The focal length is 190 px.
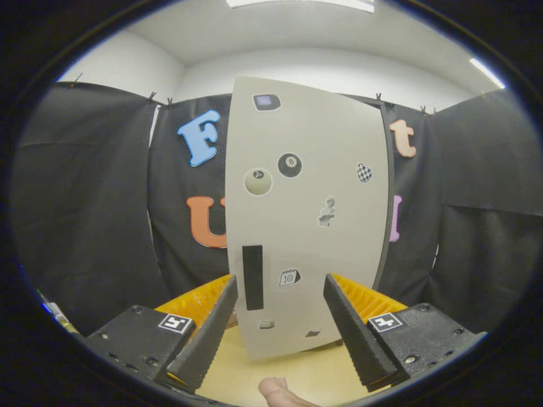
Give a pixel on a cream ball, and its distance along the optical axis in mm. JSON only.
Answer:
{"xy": [258, 182], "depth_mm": 270}

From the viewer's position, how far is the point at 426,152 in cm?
83.2

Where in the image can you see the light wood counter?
[299,376]

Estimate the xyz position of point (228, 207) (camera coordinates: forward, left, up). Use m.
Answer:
(0.259, 0.062, -0.007)

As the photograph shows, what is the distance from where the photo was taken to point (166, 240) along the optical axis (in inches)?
35.92

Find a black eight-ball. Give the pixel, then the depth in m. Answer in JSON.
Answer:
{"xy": [289, 165], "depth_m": 0.284}

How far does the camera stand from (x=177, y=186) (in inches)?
37.34

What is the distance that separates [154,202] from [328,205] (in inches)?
38.83

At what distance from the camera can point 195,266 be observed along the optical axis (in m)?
0.903

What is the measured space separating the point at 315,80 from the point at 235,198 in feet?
4.070

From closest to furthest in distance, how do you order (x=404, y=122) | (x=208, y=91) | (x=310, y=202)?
(x=310, y=202) → (x=404, y=122) → (x=208, y=91)

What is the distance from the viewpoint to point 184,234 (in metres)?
0.921

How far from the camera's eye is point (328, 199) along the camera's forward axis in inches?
12.32

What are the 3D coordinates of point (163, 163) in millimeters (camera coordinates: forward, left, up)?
(947, 639, 281)

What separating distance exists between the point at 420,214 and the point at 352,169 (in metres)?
0.942

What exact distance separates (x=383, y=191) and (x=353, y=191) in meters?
0.100

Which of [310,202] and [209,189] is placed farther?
[209,189]

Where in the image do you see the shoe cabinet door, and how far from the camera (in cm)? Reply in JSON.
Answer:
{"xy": [305, 220], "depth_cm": 30.0}

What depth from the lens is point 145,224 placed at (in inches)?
34.58

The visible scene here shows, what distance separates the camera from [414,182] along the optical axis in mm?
856

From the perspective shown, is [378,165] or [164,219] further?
[164,219]
